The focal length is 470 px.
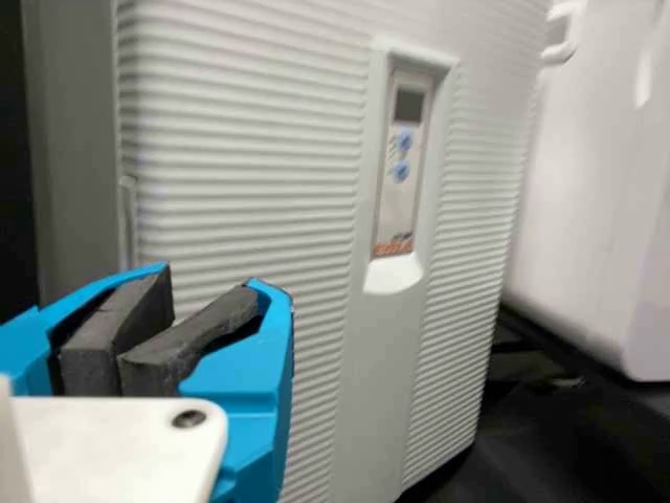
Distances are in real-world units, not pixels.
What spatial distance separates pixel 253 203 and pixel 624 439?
1.763 feet

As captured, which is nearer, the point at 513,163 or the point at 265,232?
the point at 265,232

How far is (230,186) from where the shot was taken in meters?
0.233

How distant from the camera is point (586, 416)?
0.575m

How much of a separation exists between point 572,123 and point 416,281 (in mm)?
196

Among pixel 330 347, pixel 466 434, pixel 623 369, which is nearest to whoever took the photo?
pixel 330 347

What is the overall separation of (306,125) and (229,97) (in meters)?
0.045

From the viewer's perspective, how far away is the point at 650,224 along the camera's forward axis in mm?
331

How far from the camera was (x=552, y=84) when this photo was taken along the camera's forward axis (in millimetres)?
410

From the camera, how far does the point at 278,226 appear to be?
25.6 centimetres

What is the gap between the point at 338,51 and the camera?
0.253m

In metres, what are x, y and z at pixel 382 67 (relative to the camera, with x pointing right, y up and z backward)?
(0.029, 0.105, -0.274)

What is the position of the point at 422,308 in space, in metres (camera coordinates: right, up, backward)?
(0.068, -0.045, -0.352)

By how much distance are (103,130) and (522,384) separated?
1.942 feet

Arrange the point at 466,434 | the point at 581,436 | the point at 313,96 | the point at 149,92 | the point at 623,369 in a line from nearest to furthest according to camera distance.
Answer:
the point at 149,92 < the point at 313,96 < the point at 623,369 < the point at 466,434 < the point at 581,436

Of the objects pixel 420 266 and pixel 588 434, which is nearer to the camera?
pixel 420 266

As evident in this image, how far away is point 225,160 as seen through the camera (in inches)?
9.00

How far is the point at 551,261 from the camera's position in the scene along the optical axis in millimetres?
421

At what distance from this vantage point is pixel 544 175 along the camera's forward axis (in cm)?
42.2

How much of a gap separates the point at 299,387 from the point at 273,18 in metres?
0.208

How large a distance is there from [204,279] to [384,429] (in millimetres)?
202

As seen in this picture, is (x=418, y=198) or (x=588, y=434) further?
(x=588, y=434)

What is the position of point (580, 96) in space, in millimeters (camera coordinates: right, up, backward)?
(201, 122, -384)
